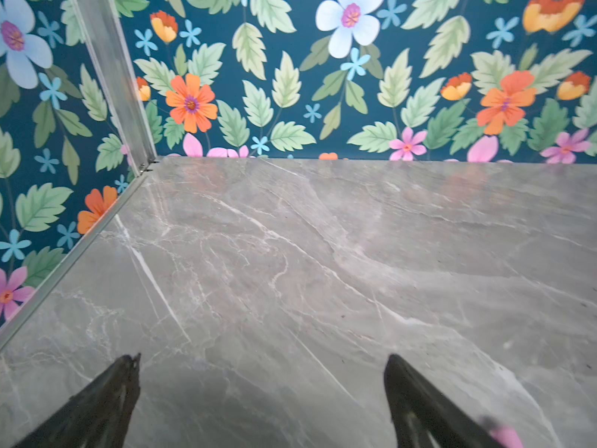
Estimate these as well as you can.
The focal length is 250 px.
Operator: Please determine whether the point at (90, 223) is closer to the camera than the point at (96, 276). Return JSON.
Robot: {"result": false}
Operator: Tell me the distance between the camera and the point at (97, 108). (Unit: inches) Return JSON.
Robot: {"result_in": 12.7}
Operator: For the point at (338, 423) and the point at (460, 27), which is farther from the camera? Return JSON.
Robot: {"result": "point at (460, 27)"}
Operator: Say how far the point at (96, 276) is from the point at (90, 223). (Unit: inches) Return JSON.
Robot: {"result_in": 5.4}
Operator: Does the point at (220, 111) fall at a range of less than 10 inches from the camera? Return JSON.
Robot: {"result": false}
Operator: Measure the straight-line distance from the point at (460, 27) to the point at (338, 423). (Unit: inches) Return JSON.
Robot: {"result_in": 17.8}
